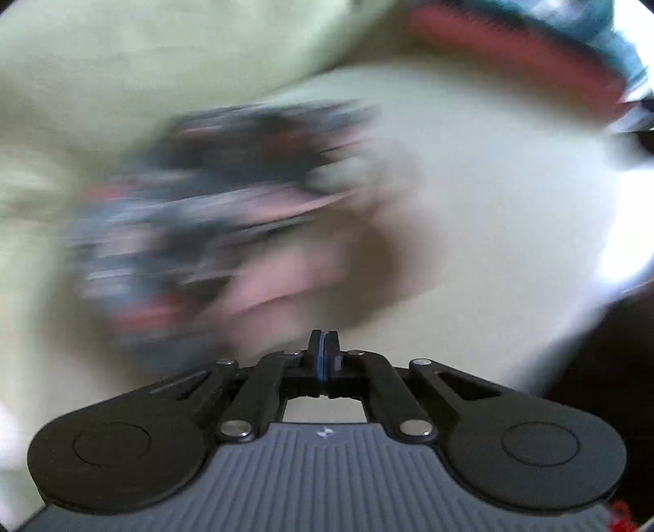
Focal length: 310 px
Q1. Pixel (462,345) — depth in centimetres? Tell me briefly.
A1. The depth is 15.6 cm.

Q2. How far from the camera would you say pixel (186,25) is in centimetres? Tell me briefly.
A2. It's 34.9 cm away.

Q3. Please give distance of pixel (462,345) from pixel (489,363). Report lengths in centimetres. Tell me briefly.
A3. It comes to 1.9 cm.

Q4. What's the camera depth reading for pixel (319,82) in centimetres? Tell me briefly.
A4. 46.8 cm, roughly.

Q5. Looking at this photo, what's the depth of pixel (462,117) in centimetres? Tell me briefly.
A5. Depth: 30.9 cm.

